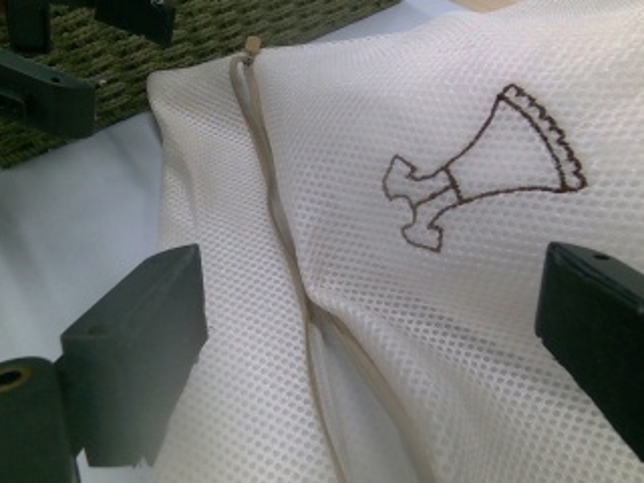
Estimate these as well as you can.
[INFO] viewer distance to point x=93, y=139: 32.1 cm
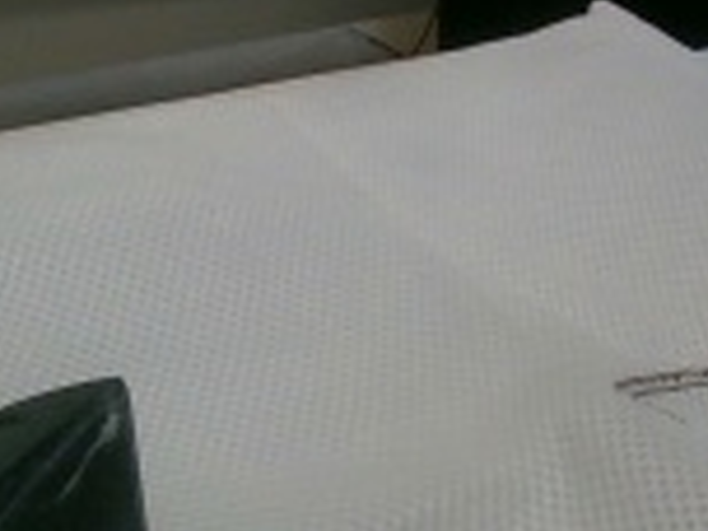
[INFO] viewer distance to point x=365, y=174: 41.7 cm
